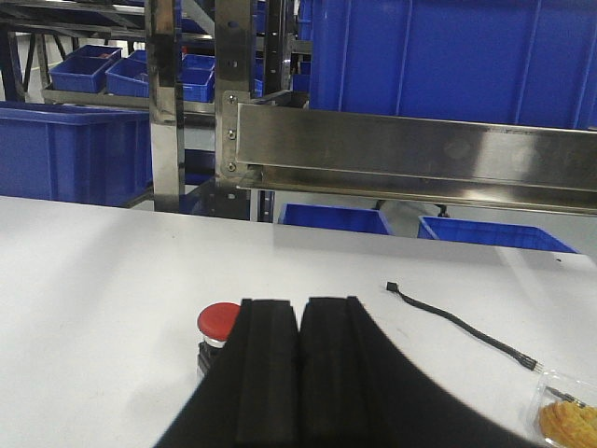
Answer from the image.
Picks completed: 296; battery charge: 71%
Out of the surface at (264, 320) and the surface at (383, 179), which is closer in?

The surface at (264, 320).

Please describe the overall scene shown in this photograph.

A dark gripper reaches in from the bottom of the picture over a white work surface on which a few small items rest. Behind the surface stands a metal frame or rack, with several blue containers on and around it.

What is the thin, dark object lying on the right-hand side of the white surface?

A short black cable or strap.

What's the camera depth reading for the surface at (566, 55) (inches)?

Around 20.4 inches.

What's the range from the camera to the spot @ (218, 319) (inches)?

Around 13.3 inches.

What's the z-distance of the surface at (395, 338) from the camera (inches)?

Around 17.2 inches.

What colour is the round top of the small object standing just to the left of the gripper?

Red.

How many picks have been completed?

296 picks.

